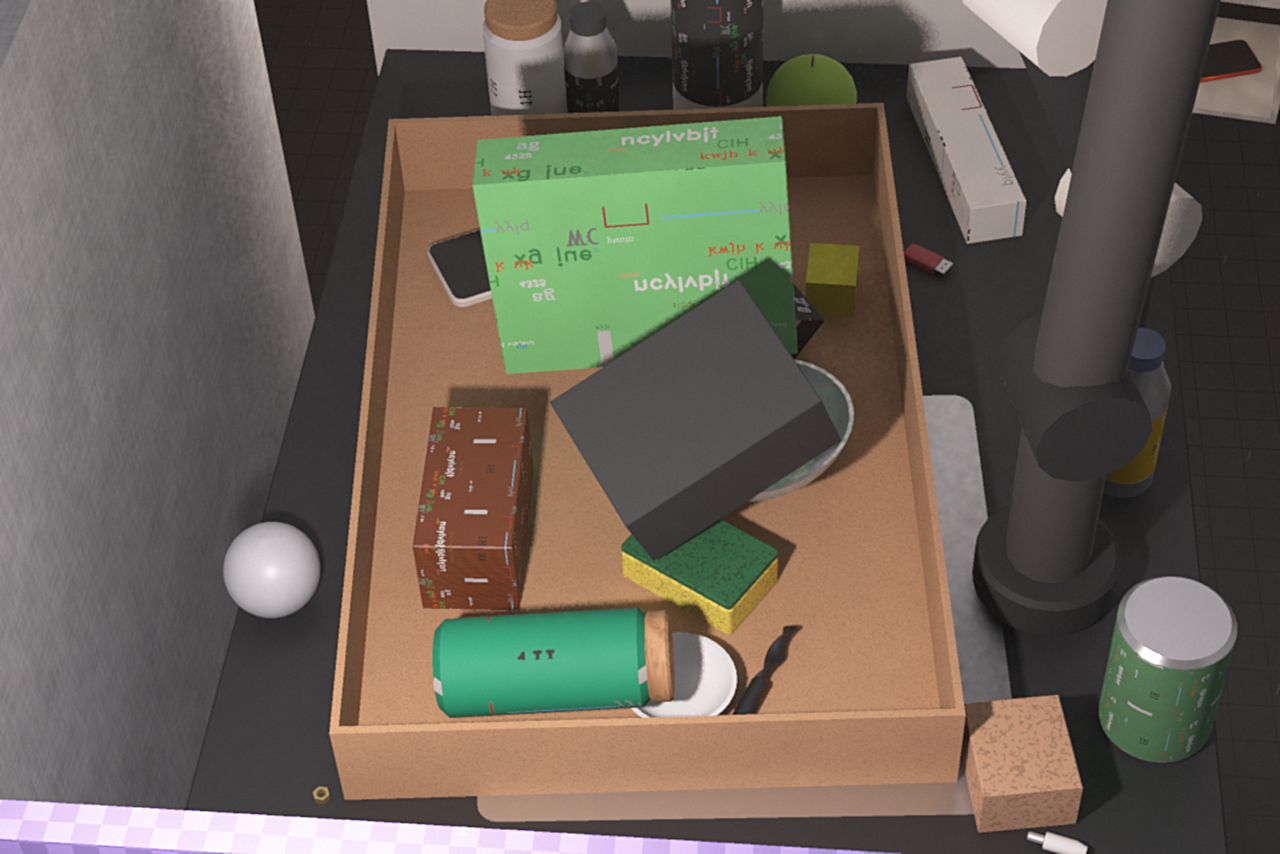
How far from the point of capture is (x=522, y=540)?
158.7 centimetres

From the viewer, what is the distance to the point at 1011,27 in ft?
4.421

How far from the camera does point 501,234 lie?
1.576 meters

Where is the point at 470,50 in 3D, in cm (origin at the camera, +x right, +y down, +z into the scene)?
(-15.1, -33.5, 200.3)

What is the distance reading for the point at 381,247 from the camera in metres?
1.722

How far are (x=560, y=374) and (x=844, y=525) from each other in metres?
0.260

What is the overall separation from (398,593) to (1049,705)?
458 mm

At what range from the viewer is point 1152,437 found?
1.587 m

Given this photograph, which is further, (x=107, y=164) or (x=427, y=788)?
(x=107, y=164)

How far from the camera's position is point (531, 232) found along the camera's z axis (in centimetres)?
157.4

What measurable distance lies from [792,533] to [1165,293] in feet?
1.269

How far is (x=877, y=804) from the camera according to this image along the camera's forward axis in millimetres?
1459

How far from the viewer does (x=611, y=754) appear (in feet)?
4.726

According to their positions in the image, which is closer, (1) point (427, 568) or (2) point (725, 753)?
(2) point (725, 753)

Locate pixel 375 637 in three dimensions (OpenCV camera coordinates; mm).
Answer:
(-183, 146, 1560)

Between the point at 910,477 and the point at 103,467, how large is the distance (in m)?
0.591

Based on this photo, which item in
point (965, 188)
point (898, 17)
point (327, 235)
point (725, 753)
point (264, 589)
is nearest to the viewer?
point (725, 753)

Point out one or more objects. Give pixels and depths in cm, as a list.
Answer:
- bottle (590, 62): 184.5 cm
